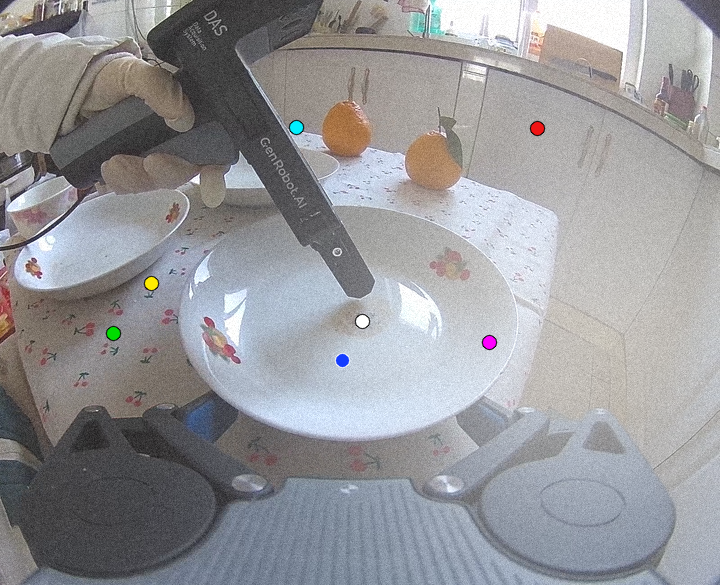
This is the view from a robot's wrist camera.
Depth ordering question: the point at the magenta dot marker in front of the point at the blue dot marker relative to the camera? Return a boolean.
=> True
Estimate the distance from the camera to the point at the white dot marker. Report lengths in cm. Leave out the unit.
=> 17.8
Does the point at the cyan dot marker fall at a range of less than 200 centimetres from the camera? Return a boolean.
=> True
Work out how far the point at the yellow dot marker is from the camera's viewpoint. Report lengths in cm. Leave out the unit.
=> 22.2
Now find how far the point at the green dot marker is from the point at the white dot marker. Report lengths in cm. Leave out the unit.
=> 16.5
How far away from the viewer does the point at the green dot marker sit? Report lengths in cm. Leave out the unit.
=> 18.3
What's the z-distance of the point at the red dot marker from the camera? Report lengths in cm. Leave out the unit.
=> 78.2
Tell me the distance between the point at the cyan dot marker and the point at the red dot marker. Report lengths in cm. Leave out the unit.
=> 95.9
